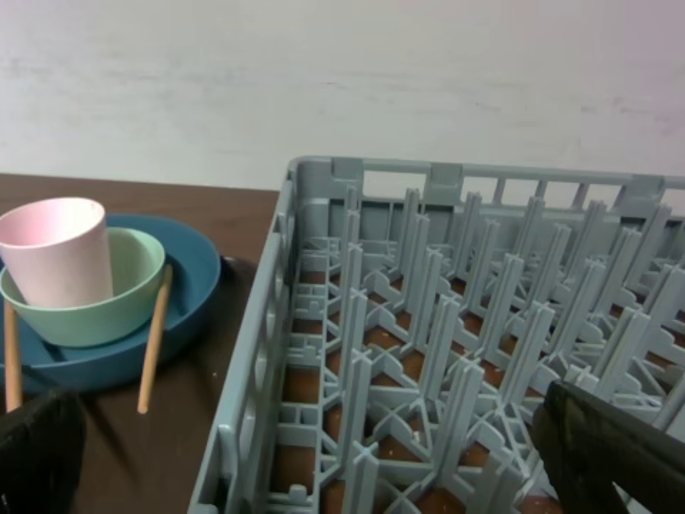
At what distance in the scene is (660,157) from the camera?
615 millimetres

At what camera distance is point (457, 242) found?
0.467 meters

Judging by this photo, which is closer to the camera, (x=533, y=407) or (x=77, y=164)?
(x=533, y=407)

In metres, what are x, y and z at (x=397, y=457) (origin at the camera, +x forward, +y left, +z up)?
(0.275, -0.032, -0.118)

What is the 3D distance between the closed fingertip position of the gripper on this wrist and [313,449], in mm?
197

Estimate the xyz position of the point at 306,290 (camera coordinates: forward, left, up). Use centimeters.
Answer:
(40.6, 3.3, -2.9)

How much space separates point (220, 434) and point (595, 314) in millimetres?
339

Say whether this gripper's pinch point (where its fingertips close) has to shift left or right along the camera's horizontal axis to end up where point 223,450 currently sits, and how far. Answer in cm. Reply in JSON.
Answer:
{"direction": "left", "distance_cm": 3.7}

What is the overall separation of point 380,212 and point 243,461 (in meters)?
0.322

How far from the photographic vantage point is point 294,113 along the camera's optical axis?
0.570 metres

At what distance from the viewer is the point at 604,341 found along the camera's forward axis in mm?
373

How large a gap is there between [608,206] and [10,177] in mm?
730

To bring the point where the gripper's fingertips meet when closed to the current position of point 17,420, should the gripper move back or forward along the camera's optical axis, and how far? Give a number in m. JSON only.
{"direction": "back", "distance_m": 0.023}

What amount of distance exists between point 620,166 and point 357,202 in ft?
1.241

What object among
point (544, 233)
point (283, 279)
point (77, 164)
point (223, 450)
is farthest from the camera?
point (77, 164)

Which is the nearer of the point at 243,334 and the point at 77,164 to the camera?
the point at 243,334

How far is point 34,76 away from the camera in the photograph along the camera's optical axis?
53.9 centimetres

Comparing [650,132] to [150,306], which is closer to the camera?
[150,306]

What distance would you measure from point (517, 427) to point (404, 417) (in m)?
0.069

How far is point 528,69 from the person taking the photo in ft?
1.829

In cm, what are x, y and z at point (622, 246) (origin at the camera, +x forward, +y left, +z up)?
(39.0, -22.4, 0.9)

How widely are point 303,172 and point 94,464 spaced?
0.292m

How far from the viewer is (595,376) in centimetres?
30.4

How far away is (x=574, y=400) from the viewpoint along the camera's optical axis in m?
0.089

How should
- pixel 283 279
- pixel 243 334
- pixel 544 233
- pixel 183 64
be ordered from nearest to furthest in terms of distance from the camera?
pixel 243 334 < pixel 283 279 < pixel 544 233 < pixel 183 64

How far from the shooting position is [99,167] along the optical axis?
1.967 ft

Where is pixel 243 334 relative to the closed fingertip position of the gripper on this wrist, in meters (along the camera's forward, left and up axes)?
(0.122, 0.039, -0.002)
